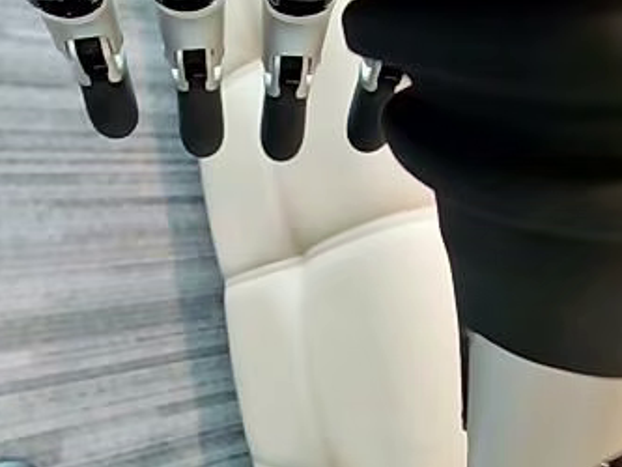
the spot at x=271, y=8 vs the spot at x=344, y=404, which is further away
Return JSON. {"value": "spot at x=344, y=404"}
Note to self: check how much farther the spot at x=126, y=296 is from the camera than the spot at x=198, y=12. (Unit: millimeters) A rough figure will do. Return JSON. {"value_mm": 464}
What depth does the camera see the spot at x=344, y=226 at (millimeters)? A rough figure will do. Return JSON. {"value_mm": 427}
